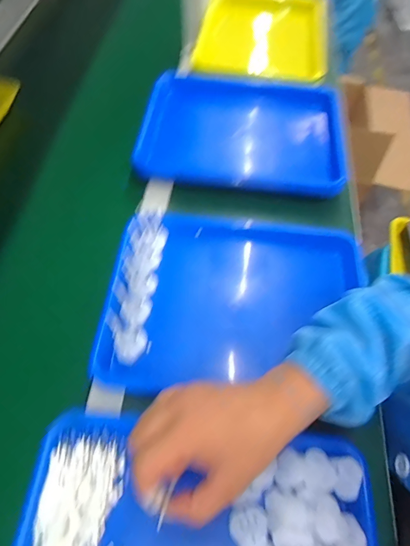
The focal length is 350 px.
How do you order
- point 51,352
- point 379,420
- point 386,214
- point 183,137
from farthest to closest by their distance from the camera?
1. point 386,214
2. point 51,352
3. point 183,137
4. point 379,420

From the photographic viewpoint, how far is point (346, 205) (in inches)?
22.97

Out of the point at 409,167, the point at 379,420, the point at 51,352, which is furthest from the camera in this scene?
the point at 409,167

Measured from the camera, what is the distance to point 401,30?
2.113 meters

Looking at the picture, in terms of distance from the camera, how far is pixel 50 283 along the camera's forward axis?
0.765m

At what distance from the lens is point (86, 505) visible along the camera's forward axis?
0.348 metres

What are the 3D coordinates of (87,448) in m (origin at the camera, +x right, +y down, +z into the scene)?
(-0.122, 0.182, 0.368)

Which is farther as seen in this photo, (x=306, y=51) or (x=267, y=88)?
(x=306, y=51)

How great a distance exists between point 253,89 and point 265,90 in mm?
22

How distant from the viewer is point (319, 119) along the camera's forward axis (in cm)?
62.2

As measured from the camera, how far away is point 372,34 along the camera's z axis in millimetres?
2168

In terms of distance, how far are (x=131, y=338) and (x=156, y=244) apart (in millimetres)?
139

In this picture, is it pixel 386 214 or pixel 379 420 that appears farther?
pixel 386 214

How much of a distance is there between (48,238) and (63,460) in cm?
52.3

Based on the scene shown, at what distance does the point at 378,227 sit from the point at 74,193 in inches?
50.72

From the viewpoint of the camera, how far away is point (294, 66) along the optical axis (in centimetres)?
82.7

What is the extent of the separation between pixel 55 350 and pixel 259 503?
529mm

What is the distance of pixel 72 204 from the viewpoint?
788 mm

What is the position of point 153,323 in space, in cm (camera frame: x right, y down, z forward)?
(-6.7, 6.6, 46.3)

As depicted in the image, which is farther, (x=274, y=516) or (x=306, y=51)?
(x=306, y=51)

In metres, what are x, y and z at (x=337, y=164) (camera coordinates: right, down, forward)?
(0.211, -0.173, 0.561)

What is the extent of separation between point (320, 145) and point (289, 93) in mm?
138

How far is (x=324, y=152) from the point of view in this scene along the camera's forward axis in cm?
58.9
